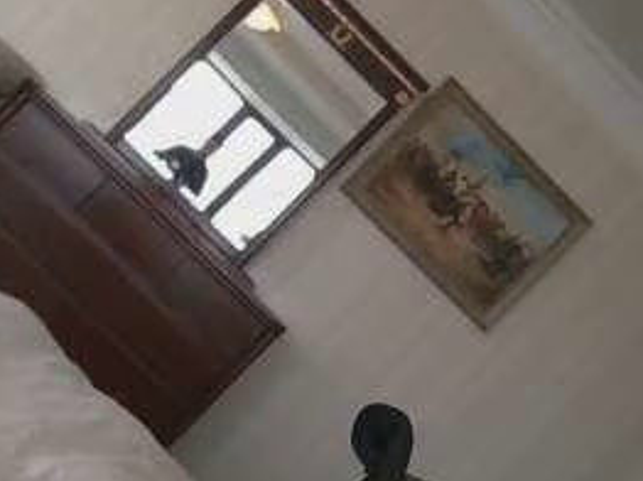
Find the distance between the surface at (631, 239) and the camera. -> roughly 3.78m
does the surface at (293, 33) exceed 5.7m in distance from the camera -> no
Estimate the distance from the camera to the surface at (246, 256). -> roughly 3.61m
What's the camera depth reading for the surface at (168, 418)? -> roughly 3.12m
